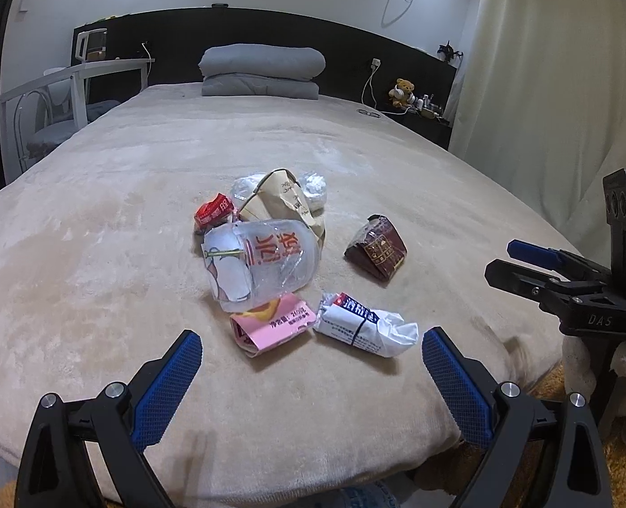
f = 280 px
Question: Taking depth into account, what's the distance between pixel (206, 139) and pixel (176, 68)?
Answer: 57.9 inches

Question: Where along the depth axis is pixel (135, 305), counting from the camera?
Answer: 8.1 inches

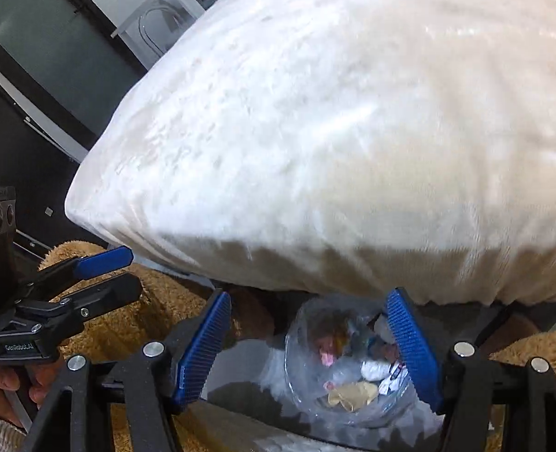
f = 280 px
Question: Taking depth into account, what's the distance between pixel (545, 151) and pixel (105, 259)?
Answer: 13.8 inches

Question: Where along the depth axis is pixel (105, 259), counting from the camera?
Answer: 8.5 inches

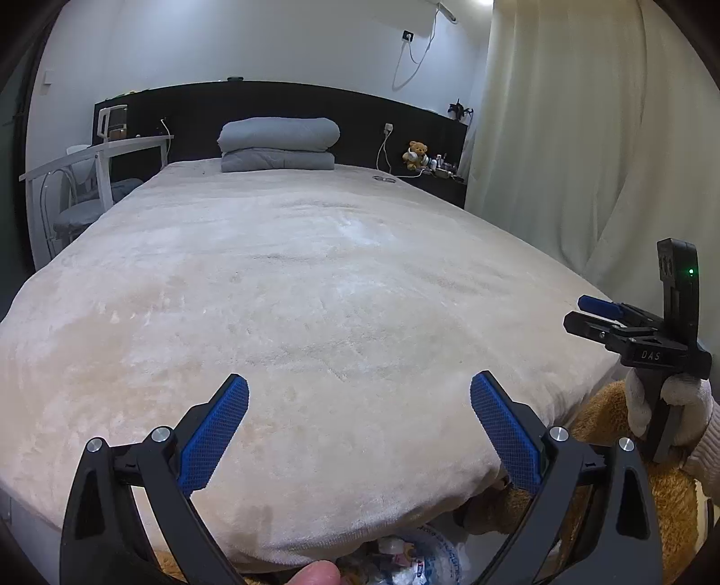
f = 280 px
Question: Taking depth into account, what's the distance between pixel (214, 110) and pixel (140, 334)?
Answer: 72.6 inches

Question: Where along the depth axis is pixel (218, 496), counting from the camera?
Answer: 5.8 inches

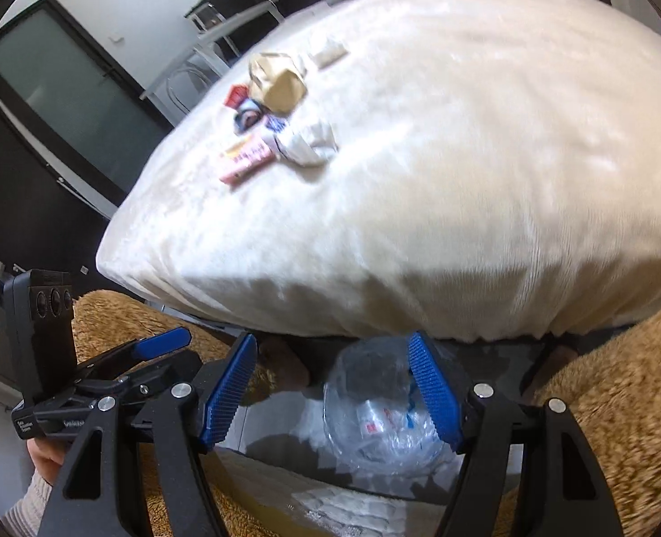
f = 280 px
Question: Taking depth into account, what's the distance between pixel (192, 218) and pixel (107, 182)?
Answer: 54.2 inches

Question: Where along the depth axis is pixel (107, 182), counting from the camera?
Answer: 42.6 inches

